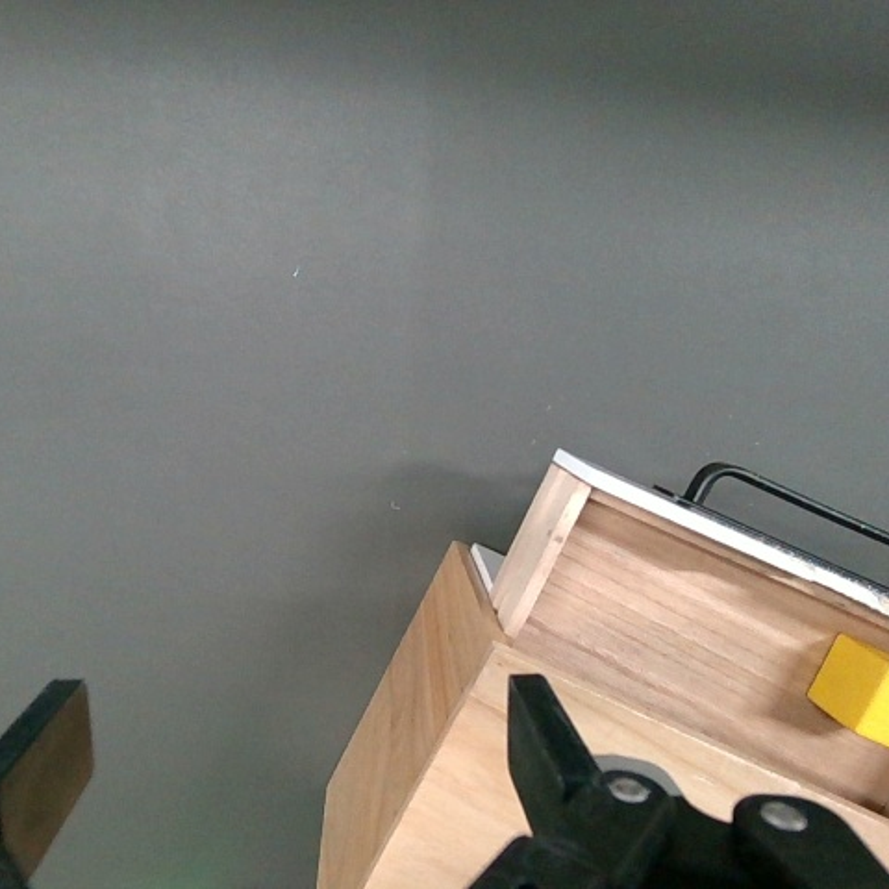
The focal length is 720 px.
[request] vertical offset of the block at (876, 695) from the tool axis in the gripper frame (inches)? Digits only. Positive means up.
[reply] -4.2
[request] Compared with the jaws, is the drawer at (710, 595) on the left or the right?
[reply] right
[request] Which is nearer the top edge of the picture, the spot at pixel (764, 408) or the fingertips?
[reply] the spot at pixel (764, 408)
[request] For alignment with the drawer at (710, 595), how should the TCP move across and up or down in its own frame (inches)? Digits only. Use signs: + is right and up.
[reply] (9.8, -2.3)
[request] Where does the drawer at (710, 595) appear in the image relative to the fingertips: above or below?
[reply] above
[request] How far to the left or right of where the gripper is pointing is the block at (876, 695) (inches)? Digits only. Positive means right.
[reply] 13.0
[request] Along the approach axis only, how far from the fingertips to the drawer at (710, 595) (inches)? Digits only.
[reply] 11.9
